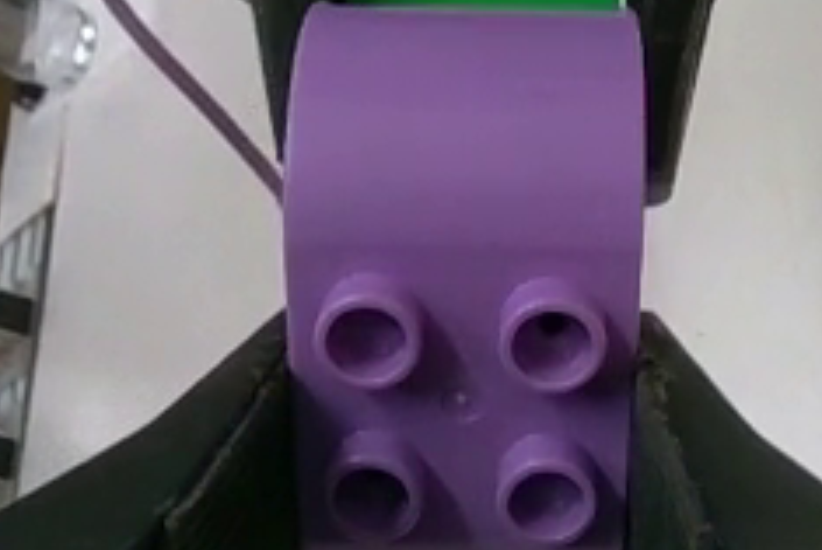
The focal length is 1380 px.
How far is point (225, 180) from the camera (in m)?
0.821
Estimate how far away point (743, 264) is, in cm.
49.9
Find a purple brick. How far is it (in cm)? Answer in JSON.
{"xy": [463, 331], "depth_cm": 12.3}
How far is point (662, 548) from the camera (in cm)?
10.5
